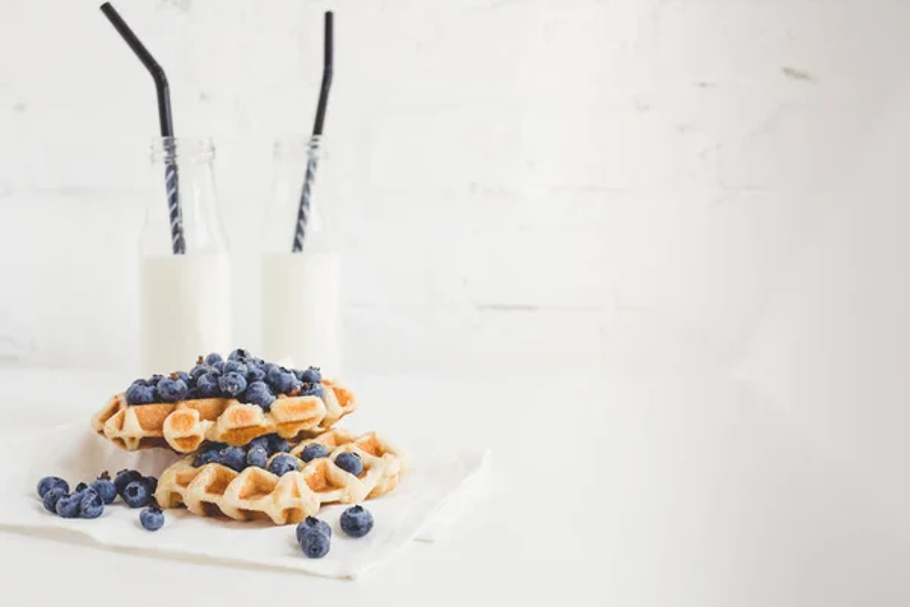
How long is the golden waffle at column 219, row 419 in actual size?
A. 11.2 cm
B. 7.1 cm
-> A. 11.2 cm
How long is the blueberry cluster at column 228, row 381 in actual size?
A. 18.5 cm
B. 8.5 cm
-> B. 8.5 cm
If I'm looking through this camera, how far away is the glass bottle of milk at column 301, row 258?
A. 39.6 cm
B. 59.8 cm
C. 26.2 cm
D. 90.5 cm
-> D. 90.5 cm
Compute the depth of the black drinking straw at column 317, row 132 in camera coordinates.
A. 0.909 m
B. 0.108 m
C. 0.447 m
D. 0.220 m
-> A. 0.909 m
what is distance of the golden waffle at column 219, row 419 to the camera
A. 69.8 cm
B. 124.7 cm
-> A. 69.8 cm
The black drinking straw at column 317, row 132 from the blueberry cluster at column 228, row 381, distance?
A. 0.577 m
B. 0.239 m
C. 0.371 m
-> B. 0.239 m
